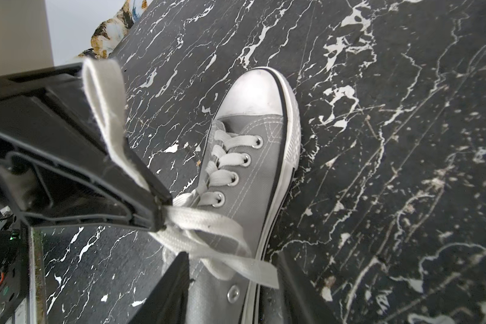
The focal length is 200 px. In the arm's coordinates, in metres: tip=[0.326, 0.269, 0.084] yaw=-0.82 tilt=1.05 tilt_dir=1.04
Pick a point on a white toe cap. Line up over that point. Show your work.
White toe cap: pixel (253, 97)
Where the gripper would land: (258, 263)
Gap right in the picture ≈ -0.007 m
Gap up in the picture ≈ 0.129 m
Picture right, in the arm's axes = (cos(yaw), sin(yaw)) = (cos(-0.82), sin(-0.82)) = (0.682, -0.731)
Picture up, in the arm's axes = (-sin(yaw), cos(yaw)) = (0.731, 0.682)
Move = gap right × picture right + gap up × picture up = -0.007 × (0.682, -0.731) + 0.129 × (0.731, 0.682) = (0.090, 0.093) m
Target = tip + move = (0.326, 0.269) + (0.090, 0.093) = (0.416, 0.362) m
Distance to move = √(0.090² + 0.093²) = 0.129 m
Lined up to begin with (within 0.02 m)? 0.129 ≥ 0.02, so no
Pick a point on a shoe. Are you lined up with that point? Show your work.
Shoe: pixel (219, 220)
Where the gripper would land: (258, 263)
Gap right in the picture ≈ -0.010 m
Gap up in the picture ≈ 0.017 m
Picture right, in the arm's axes = (cos(yaw), sin(yaw)) = (cos(-0.82), sin(-0.82)) = (0.682, -0.731)
Picture up, in the arm's axes = (-sin(yaw), cos(yaw)) = (0.731, 0.682)
Move = gap right × picture right + gap up × picture up = -0.010 × (0.682, -0.731) + 0.017 × (0.731, 0.682) = (0.006, 0.019) m
Target = tip + move = (0.326, 0.269) + (0.006, 0.019) = (0.332, 0.288) m
Distance to move = √(0.006² + 0.019²) = 0.01992 m
Lined up (within 0.02 m)? 0.01992 < 0.02, so yes
